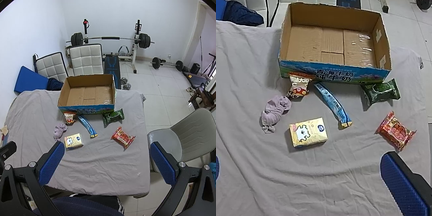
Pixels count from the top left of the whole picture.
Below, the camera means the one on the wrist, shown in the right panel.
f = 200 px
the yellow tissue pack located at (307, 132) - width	6.6 cm
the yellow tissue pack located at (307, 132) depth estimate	51.2 cm
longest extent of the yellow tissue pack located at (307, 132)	9.4 cm
